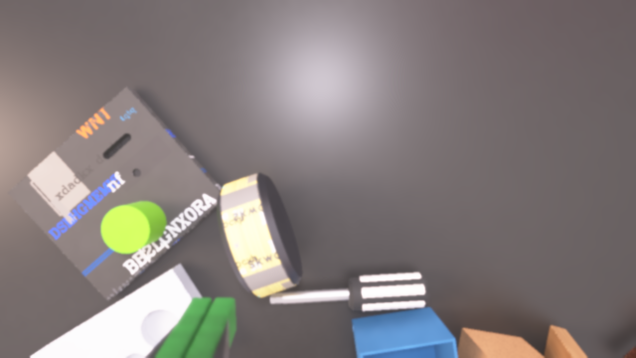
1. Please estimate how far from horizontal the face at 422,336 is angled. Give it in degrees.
Around 90°
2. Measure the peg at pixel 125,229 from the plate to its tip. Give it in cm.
Around 3.0 cm
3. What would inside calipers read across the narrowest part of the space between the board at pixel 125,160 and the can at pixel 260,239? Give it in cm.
Around 1.1 cm
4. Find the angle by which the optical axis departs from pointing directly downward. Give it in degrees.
Around 3°
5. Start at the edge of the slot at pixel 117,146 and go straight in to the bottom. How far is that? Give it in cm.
Around 0.9 cm
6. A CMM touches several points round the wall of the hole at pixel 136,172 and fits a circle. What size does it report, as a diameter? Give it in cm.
Around 0.7 cm
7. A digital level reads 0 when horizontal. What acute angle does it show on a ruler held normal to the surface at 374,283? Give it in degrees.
Around 37°
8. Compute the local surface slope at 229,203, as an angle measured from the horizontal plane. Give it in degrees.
Around 45°
